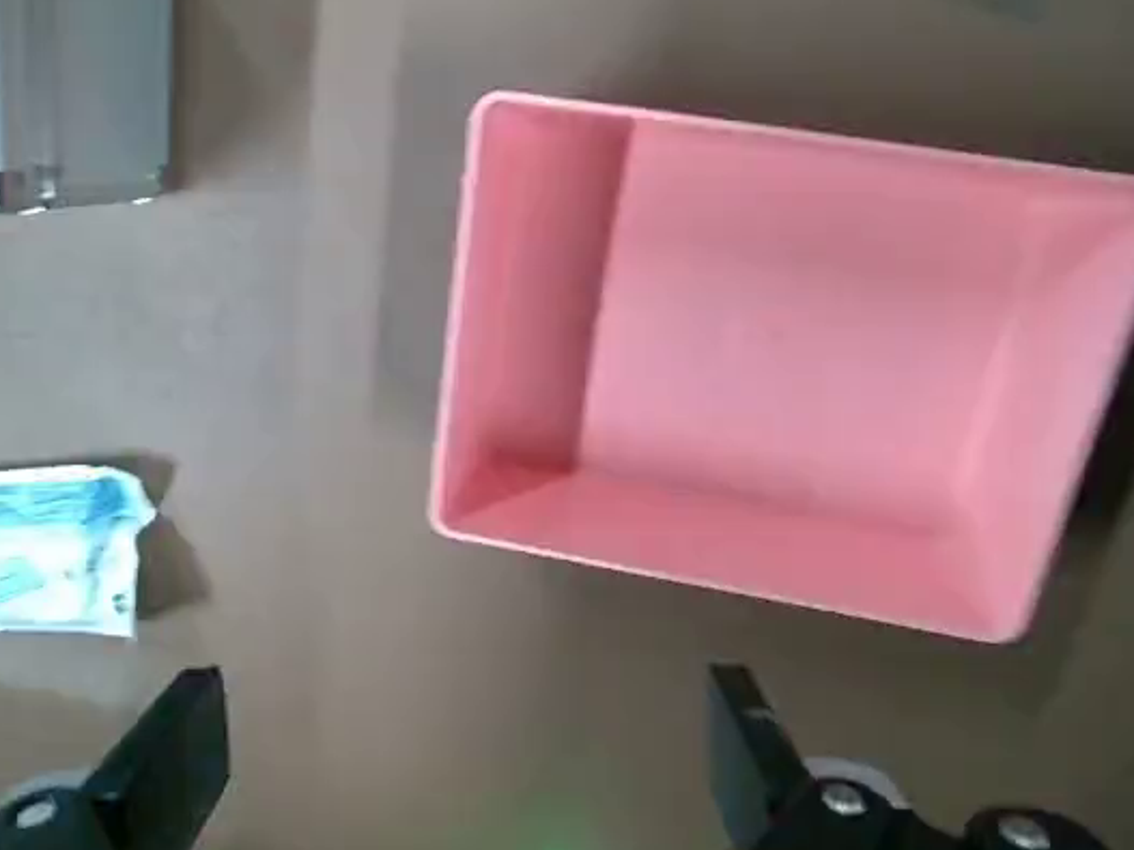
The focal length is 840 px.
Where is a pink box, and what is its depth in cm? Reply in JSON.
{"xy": [767, 362], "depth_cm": 51.2}
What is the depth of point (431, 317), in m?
0.544
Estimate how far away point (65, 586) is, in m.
0.631
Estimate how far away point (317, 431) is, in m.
0.582
